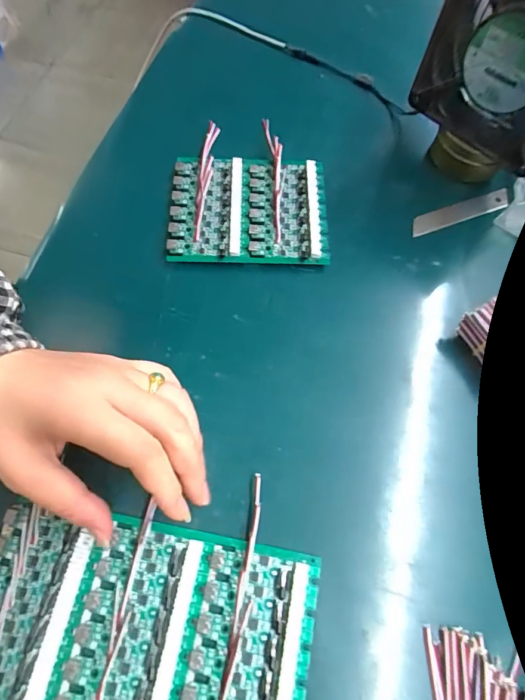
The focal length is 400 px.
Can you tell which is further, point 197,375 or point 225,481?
point 197,375

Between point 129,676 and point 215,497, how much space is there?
99 mm

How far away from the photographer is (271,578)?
233mm

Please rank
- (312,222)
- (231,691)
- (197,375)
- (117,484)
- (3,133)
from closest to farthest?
(231,691) → (117,484) → (197,375) → (312,222) → (3,133)

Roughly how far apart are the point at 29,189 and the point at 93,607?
144.5cm

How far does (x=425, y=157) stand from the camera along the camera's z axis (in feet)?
1.199

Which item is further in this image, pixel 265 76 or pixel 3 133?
pixel 3 133

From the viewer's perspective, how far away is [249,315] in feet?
0.993

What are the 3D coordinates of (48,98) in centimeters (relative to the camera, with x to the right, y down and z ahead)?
(-74.9, -87.8, 140.1)

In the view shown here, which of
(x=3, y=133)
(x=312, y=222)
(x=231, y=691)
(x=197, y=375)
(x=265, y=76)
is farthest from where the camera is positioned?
(x=3, y=133)

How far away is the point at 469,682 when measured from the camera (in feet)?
0.692

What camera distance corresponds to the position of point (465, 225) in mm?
337

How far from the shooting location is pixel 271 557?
23.8 centimetres

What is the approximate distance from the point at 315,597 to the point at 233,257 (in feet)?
0.767

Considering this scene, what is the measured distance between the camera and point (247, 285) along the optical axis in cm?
30.8

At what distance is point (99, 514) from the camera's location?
218 millimetres

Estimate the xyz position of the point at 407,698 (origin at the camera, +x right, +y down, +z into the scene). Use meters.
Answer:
(0.078, 0.189, 0.217)

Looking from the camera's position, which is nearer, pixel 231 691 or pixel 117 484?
pixel 231 691

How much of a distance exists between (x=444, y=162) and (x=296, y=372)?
232mm

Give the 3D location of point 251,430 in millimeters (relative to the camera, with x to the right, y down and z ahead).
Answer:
(-7, 54, 269)

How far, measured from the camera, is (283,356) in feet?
0.976

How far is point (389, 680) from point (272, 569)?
0.274 ft

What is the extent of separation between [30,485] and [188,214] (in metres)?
0.222
